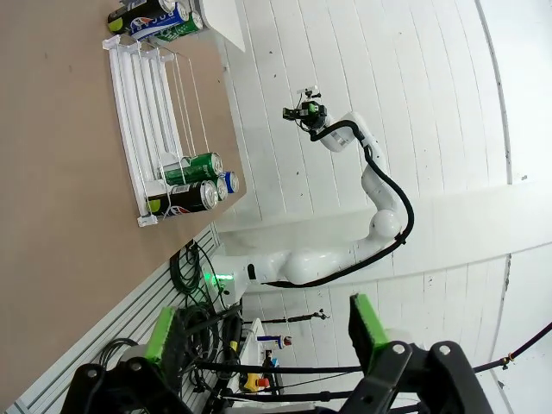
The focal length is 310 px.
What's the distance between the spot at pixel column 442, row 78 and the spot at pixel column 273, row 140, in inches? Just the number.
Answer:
49.2
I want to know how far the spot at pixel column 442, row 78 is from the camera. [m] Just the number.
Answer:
1.750
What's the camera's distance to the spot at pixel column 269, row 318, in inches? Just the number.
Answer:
102.2
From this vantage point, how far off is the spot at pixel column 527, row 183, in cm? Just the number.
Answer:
183.1
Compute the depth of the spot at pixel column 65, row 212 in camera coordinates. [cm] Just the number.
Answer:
38.9
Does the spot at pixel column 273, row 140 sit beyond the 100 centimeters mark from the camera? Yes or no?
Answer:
yes
